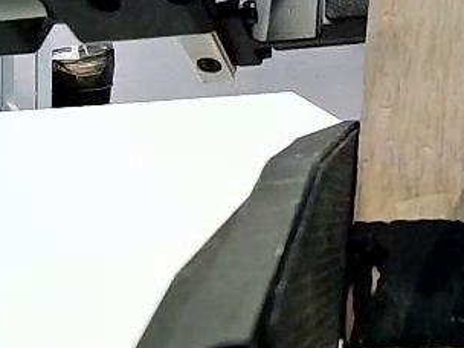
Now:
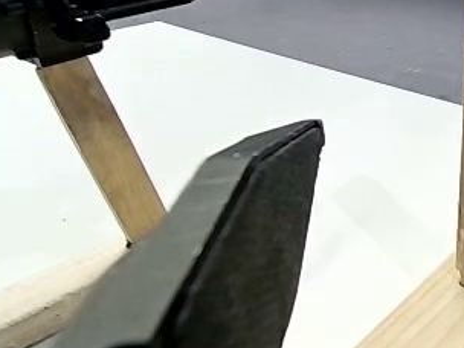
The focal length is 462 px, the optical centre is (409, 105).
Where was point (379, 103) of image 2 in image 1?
out of view
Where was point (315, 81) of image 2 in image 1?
hidden
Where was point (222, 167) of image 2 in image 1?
on the gripper
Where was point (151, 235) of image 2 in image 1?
on the gripper
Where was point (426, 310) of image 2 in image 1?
out of view
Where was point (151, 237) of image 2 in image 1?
on the gripper
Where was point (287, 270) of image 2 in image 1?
on the gripper
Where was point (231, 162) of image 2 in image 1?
on the gripper
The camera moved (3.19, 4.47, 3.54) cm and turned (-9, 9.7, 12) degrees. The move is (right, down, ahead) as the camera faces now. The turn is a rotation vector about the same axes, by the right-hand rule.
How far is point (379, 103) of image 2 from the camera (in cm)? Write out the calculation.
Match in image 1: out of view, so can't triangulate
Depth by eye ≈ 57.2 cm
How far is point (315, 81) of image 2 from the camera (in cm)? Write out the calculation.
Match in image 1: hidden, so can't triangulate
Depth by eye ≈ 62.8 cm
